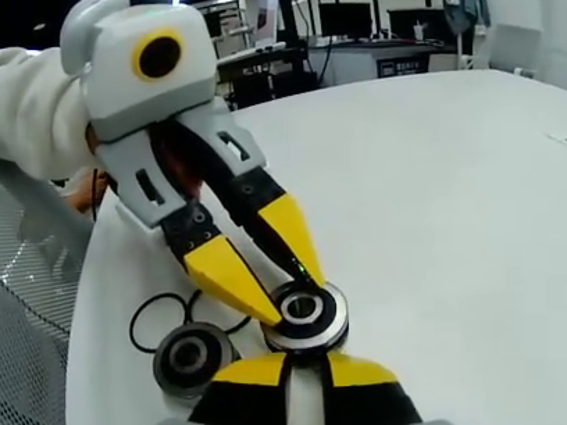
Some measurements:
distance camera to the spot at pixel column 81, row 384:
122mm
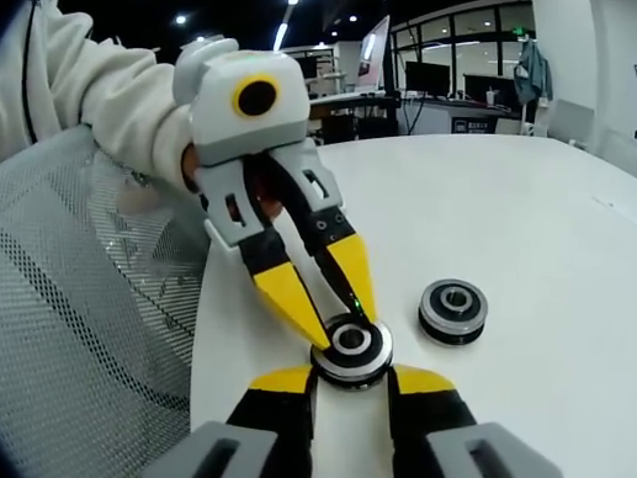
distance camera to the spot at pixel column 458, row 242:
209mm
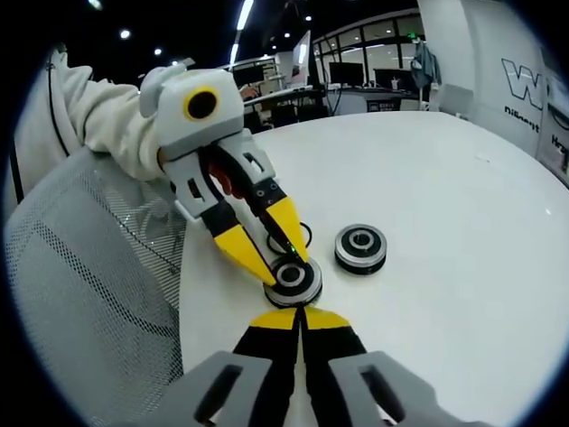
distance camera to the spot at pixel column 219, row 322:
125mm
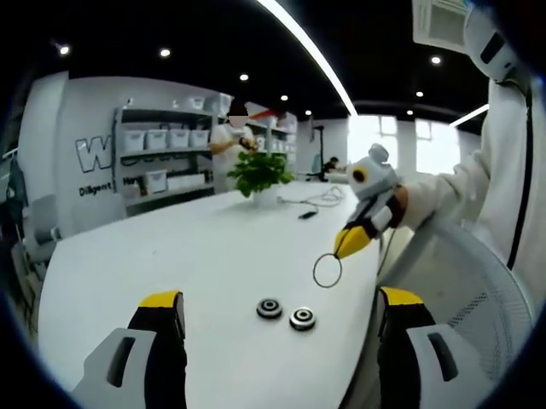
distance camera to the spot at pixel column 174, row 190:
2143mm
